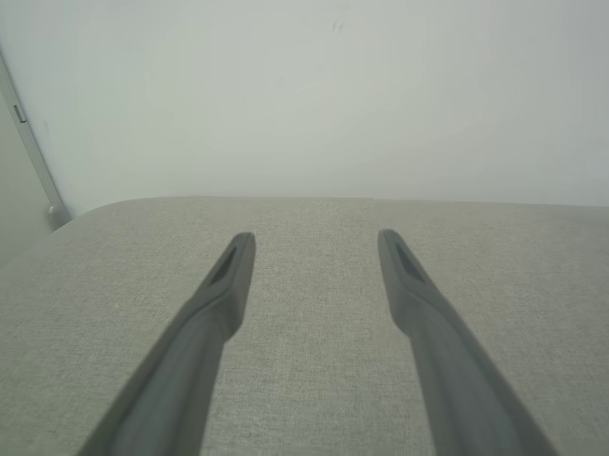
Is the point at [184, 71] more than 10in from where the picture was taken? Yes
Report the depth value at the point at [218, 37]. The point at [218, 37] sits about 22.4in away.
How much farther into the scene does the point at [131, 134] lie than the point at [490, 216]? About 10.5in further away.
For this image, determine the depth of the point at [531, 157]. 23.7in, roughly.
